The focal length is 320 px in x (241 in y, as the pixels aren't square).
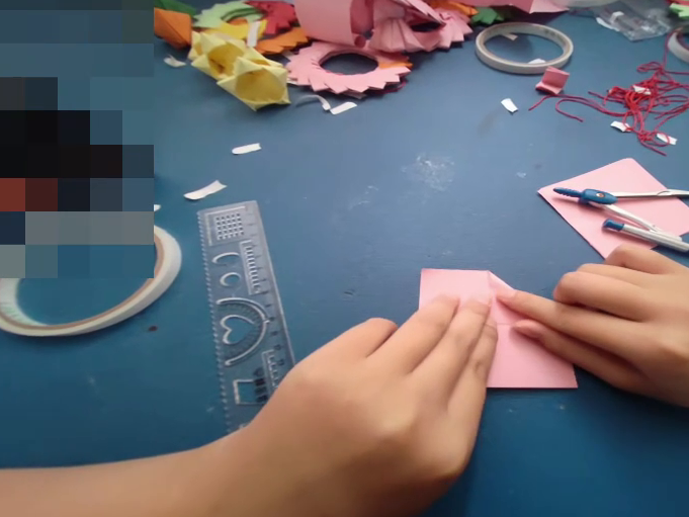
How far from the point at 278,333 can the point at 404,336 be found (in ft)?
0.28

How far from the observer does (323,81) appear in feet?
0.85

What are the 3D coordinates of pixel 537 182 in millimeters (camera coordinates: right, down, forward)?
(128, -69, 185)

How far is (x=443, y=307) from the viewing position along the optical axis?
0.474 feet

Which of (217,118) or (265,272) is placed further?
(217,118)

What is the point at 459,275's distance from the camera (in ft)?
0.56

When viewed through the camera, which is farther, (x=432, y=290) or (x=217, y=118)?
(x=217, y=118)

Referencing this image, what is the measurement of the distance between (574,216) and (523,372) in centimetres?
12.9

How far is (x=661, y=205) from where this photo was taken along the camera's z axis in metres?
0.15

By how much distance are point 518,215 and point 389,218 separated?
84 mm

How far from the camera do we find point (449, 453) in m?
0.09

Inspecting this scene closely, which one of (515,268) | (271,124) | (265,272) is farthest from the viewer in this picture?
(271,124)

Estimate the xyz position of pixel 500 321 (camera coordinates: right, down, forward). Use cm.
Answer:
(8.3, 4.6, 15.6)

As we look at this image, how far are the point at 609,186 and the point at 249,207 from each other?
9.28 inches

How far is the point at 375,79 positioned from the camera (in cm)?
25.0

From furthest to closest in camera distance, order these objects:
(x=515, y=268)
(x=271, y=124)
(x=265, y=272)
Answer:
1. (x=271, y=124)
2. (x=265, y=272)
3. (x=515, y=268)

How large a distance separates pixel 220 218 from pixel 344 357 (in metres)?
0.15

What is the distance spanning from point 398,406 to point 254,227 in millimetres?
165

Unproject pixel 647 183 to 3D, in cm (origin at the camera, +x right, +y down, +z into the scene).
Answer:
(20.0, -6.8, 16.0)

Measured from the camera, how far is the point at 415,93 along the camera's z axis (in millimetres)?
248

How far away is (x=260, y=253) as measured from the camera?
0.705 ft

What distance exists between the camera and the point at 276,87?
26.1cm
